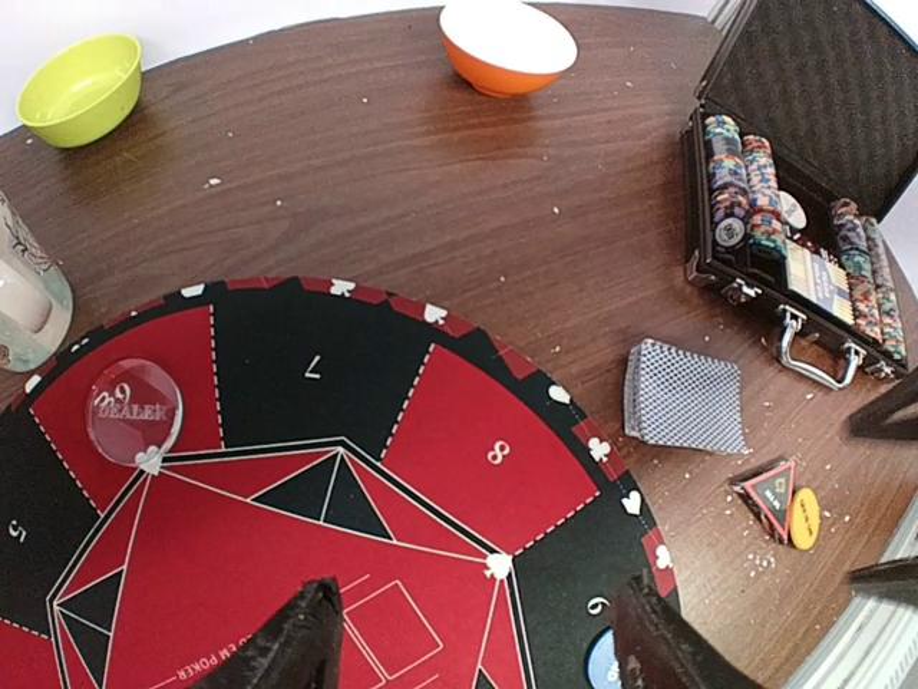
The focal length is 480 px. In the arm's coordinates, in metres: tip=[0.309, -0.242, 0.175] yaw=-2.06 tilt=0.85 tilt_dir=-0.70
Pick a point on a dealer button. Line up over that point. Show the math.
Dealer button: at (135, 409)
Spot straight below the gripper: (411, 570)
Gap right in the image ≈ -0.163 m
Gap up in the image ≈ 0.072 m
Image right, in the arm's axes = (cos(yaw), sin(yaw)) = (cos(-2.06), sin(-2.06)) = (-0.470, -0.883)
Image up, in the arm's axes = (-sin(yaw), cos(yaw)) = (0.883, -0.470)
Move = gap right × image right + gap up × image up = -0.163 × (-0.470, -0.883) + 0.072 × (0.883, -0.470) = (0.140, 0.110) m
New position = tip + move = (0.309, -0.242) + (0.140, 0.110) = (0.449, -0.132) m
Distance to move = √(0.140² + 0.110²) = 0.178 m
Lined up to begin with (within 0.02 m)? 0.178 ≥ 0.02, so no
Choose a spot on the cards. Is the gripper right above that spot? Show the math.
Cards: at (684, 395)
Spot straight below the gripper: (411, 570)
Gap right in the image ≈ 0.169 m
Gap up in the image ≈ 0.102 m
Image right, in the arm's axes = (cos(yaw), sin(yaw)) = (cos(-2.06), sin(-2.06)) = (-0.470, -0.883)
Image up, in the arm's axes = (-sin(yaw), cos(yaw)) = (0.883, -0.470)
Move = gap right × image right + gap up × image up = 0.169 × (-0.470, -0.883) + 0.102 × (0.883, -0.470) = (0.011, -0.197) m
New position = tip + move = (0.309, -0.242) + (0.011, -0.197) = (0.320, -0.439) m
Distance to move = √(0.011² + (-0.197)²) = 0.197 m
Lined up (within 0.02 m)? 0.197 ≥ 0.02, so no
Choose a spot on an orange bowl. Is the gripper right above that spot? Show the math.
Orange bowl: at (505, 42)
Spot straight below the gripper: (411, 570)
Gap right in the image ≈ 0.055 m
Gap up in the image ≈ 0.419 m
Image right, in the arm's axes = (cos(yaw), sin(yaw)) = (cos(-2.06), sin(-2.06)) = (-0.470, -0.883)
Image up, in the arm's axes = (-sin(yaw), cos(yaw)) = (0.883, -0.470)
Move = gap right × image right + gap up × image up = 0.055 × (-0.470, -0.883) + 0.419 × (0.883, -0.470) = (0.344, -0.245) m
New position = tip + move = (0.309, -0.242) + (0.344, -0.245) = (0.653, -0.487) m
Distance to move = √(0.344² + (-0.245)²) = 0.422 m
Lined up (within 0.02 m)? 0.422 ≥ 0.02, so no
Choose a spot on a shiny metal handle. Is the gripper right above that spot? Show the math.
Shiny metal handle: at (814, 373)
Spot straight below the gripper: (411, 570)
Gap right in the image ≈ 0.334 m
Gap up in the image ≈ 0.134 m
Image right, in the arm's axes = (cos(yaw), sin(yaw)) = (cos(-2.06), sin(-2.06)) = (-0.470, -0.883)
Image up, in the arm's axes = (-sin(yaw), cos(yaw)) = (0.883, -0.470)
Move = gap right × image right + gap up × image up = 0.334 × (-0.470, -0.883) + 0.134 × (0.883, -0.470) = (-0.039, -0.358) m
New position = tip + move = (0.309, -0.242) + (-0.039, -0.358) = (0.270, -0.600) m
Distance to move = √((-0.039)² + (-0.358)²) = 0.360 m
Lined up (within 0.02 m)? 0.360 ≥ 0.02, so no
